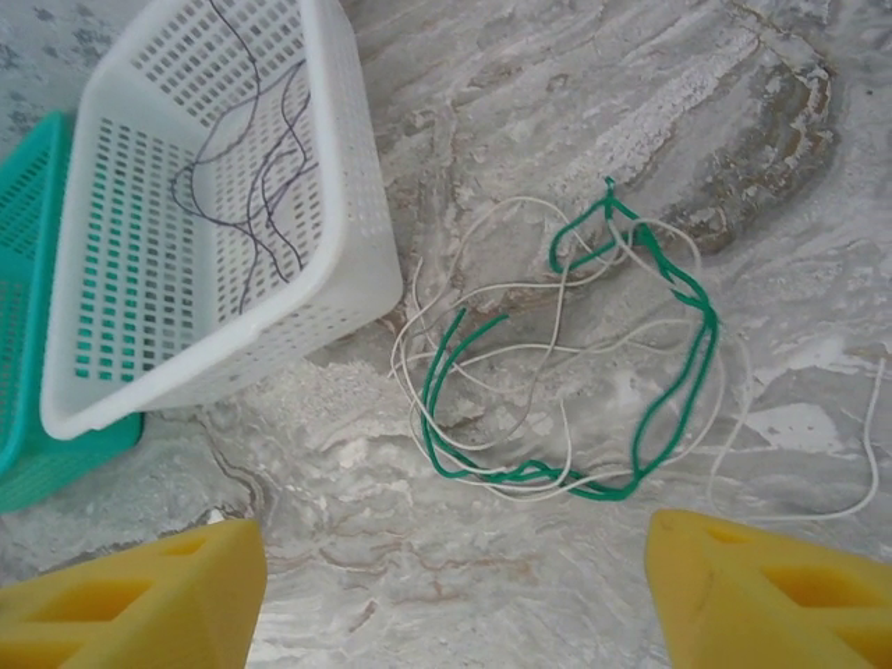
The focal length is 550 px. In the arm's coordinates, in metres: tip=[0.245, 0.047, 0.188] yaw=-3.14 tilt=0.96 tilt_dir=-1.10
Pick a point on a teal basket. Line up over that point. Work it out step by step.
Teal basket: pixel (38, 463)
Going straight down, the gripper lands at: (677, 541)
Error right in the image ≈ -0.419 m
Error up in the image ≈ 0.063 m
Image right, in the arm's axes = (cos(yaw), sin(yaw)) = (cos(-3.14), sin(-3.14)) = (-1.000, -0.002)
Image up, in the arm's axes = (-sin(yaw), cos(yaw)) = (0.002, -1.000)
Move = error right * image right + error up * image up = -0.419 * (-1.000, -0.002) + 0.063 * (0.002, -1.000) = (0.419, -0.062) m
New position = tip + move = (0.245, 0.047) + (0.419, -0.062) = (0.664, -0.015) m
Length of the move = sqrt(0.419^2 + (-0.062)^2) = 0.424 m
Already lined up (within 0.02 m)? 0.424 >= 0.02, so no
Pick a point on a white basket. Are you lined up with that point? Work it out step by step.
White basket: pixel (149, 333)
Going straight down, the gripper lands at: (677, 541)
Error right in the image ≈ -0.343 m
Error up in the image ≈ 0.156 m
Image right, in the arm's axes = (cos(yaw), sin(yaw)) = (cos(-3.14), sin(-3.14)) = (-1.000, -0.002)
Image up, in the arm's axes = (-sin(yaw), cos(yaw)) = (0.002, -1.000)
Move = error right * image right + error up * image up = -0.343 * (-1.000, -0.002) + 0.156 * (0.002, -1.000) = (0.343, -0.155) m
New position = tip + move = (0.245, 0.047) + (0.343, -0.155) = (0.588, -0.108) m
Length of the move = sqrt(0.343^2 + (-0.155)^2) = 0.376 m
Lined up (within 0.02 m)? 0.376 >= 0.02, so no
